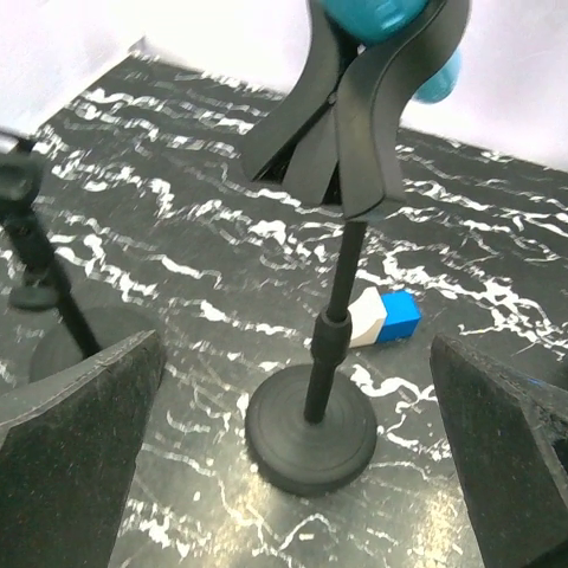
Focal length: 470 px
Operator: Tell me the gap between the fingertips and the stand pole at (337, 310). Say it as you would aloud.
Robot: One hundred twenty-one millimetres
